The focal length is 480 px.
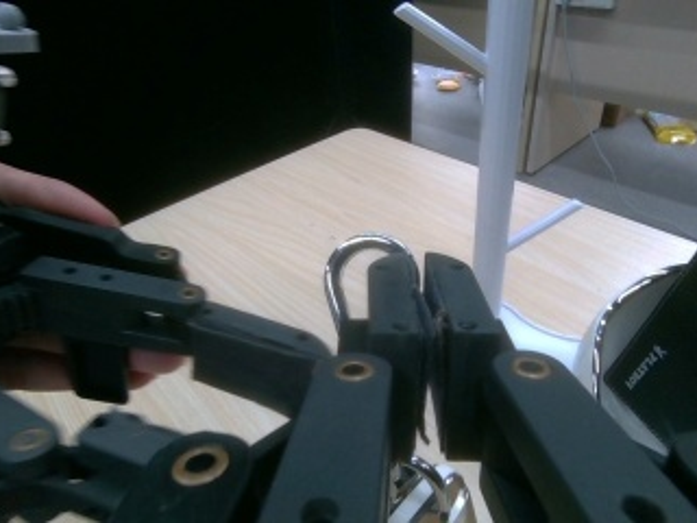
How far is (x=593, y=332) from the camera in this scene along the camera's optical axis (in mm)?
210

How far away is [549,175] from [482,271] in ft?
5.438

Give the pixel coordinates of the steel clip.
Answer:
(351,266)

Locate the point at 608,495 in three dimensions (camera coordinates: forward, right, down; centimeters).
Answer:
(4.7, 2.7, 2.4)

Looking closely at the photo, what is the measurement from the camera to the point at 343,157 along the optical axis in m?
0.586

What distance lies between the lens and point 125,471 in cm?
8.6

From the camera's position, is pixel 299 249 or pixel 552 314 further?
pixel 299 249

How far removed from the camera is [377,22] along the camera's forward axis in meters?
1.107

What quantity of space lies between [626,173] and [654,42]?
0.553 metres

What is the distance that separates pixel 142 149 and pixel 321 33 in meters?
0.453

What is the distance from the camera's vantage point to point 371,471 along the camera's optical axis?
0.167 ft

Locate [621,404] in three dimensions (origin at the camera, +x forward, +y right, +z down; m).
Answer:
(0.238, 0.142, 0.074)

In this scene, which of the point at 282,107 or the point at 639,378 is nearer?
the point at 639,378

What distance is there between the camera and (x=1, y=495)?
0.091m

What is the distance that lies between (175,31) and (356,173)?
509mm

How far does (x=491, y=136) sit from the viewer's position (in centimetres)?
23.7

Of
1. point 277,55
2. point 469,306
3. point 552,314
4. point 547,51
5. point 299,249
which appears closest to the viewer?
point 469,306

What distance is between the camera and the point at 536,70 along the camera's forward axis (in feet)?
5.029
